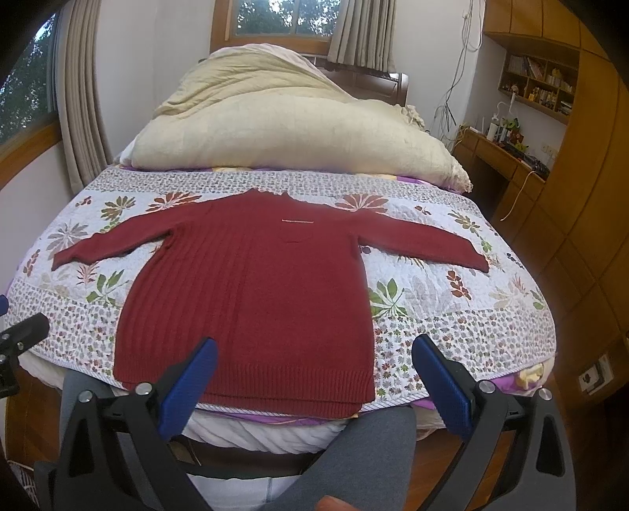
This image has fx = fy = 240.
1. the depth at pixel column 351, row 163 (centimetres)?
88.4
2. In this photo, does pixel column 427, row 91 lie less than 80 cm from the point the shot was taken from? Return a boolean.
false
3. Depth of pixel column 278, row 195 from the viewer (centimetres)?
74.5
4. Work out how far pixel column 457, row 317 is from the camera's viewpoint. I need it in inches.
17.1
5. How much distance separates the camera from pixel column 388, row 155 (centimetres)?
86.2
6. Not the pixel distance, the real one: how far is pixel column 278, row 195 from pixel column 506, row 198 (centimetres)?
171.3
